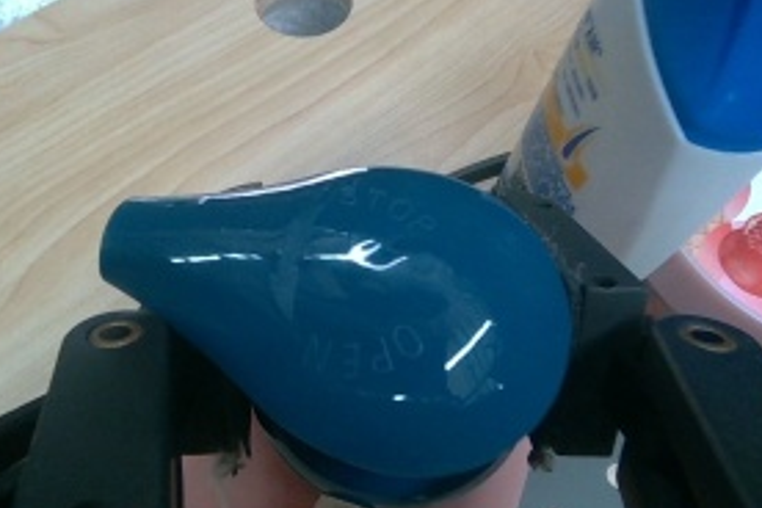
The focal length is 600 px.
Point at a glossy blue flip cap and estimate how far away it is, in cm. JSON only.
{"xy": [357, 285], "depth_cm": 6.9}
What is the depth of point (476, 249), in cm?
7.2
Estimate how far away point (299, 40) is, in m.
0.30
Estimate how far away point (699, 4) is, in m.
0.10
